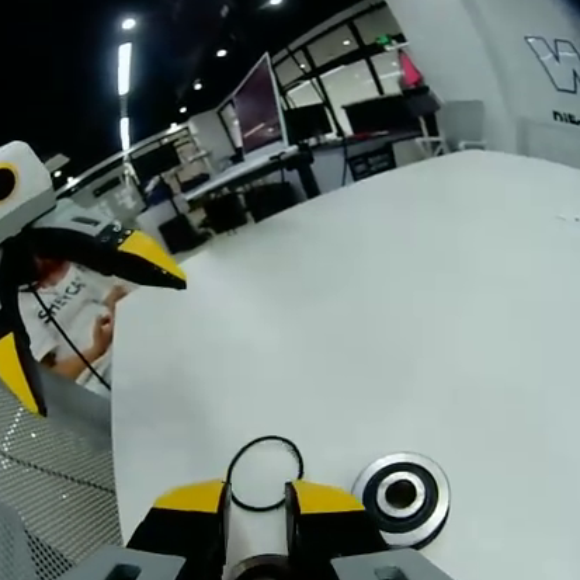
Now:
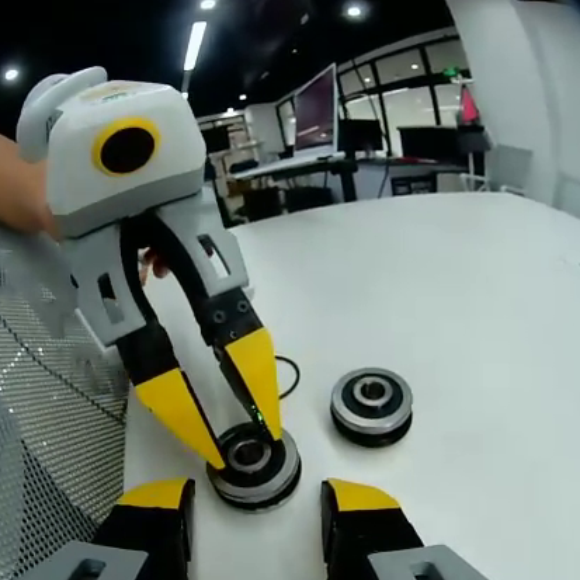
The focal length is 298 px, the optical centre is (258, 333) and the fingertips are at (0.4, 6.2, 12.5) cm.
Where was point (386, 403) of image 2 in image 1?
[419, 509]
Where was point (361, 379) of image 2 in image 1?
[386, 477]
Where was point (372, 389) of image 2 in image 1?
[401, 493]
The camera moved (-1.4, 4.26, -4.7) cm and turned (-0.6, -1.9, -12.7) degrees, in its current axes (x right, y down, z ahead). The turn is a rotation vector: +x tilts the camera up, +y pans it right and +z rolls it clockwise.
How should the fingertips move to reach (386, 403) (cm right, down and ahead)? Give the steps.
Match in image 1: (419, 509)
Lens distortion: too large to triangulate
Depth by eye: about 13.1 cm
Right of the camera: about 6.2 cm
Down from the camera: about 3.4 cm
From the fingertips = (right, down, depth) - fingertips = (6.2, 3.4, 13.1) - (0.4, 6.2, 12.5) = (5.8, -2.8, 0.6) cm
Would the fingertips close on that exact spot? no
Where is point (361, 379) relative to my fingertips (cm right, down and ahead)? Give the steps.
Match in image 1: (386, 477)
Lens distortion: too large to triangulate
Depth by eye: about 14.7 cm
Right of the camera: about 5.4 cm
Down from the camera: about 2.4 cm
From the fingertips = (right, down, depth) - fingertips = (5.4, 2.4, 14.7) - (0.4, 6.2, 12.5) = (5.0, -3.8, 2.2) cm
Would the fingertips close on that exact spot? no
